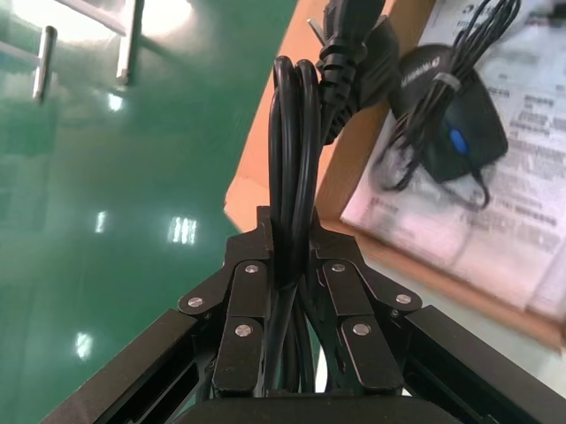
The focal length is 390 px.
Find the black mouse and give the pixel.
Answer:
[452,132]

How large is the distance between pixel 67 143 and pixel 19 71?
2.287 feet

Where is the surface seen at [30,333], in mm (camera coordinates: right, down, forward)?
(-1181, 569, 1717)

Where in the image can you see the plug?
[350, 53]

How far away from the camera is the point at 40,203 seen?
5.906 ft

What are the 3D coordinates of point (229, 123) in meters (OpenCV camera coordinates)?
(-0.181, -0.298, 1.288)

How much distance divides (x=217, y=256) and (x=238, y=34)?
0.763 meters

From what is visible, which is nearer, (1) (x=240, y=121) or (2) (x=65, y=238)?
(1) (x=240, y=121)

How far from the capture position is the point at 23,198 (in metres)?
1.885

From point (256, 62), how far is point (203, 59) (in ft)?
0.764

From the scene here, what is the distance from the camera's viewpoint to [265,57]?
4.093 feet

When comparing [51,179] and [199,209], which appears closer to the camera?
[199,209]

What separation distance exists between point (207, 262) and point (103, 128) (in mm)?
824

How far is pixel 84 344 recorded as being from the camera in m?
1.521

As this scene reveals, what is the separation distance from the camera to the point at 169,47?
1473mm

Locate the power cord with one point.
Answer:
(294, 151)

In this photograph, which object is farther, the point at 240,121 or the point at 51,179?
the point at 51,179

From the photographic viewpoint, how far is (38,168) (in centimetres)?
185.1

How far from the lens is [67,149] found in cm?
174.5

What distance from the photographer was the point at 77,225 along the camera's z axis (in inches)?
64.22
